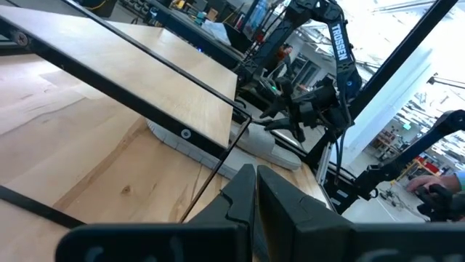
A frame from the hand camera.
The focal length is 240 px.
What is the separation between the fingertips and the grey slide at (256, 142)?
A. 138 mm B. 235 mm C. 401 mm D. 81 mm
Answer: C
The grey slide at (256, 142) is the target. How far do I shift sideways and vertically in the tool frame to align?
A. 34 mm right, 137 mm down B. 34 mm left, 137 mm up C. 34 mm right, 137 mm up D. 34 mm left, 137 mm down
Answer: A
